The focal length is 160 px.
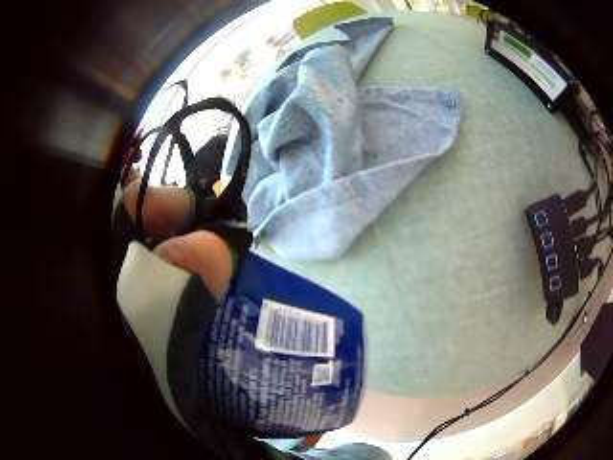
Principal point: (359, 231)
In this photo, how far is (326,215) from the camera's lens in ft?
0.42

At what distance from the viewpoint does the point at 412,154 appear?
4.94 inches

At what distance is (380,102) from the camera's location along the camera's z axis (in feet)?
0.43

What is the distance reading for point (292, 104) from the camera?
8.2 cm

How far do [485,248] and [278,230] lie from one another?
20.5 centimetres

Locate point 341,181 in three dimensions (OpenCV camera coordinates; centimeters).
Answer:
(-1.2, -3.6, 10.8)

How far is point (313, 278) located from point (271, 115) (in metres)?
0.19

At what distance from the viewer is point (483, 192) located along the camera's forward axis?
0.10 m

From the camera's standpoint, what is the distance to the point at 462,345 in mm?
118

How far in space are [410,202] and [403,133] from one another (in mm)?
68

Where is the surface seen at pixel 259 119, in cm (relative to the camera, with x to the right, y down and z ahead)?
(-13.4, -15.0, 14.5)

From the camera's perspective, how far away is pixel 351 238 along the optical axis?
140 millimetres

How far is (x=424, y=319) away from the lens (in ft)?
0.44

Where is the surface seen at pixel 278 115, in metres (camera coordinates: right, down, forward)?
(-0.063, -0.091, 0.090)

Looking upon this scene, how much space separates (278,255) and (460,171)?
25.1 cm

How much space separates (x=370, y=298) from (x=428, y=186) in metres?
0.12

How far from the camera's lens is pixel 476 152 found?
0.338 ft

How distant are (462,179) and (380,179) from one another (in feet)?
0.24
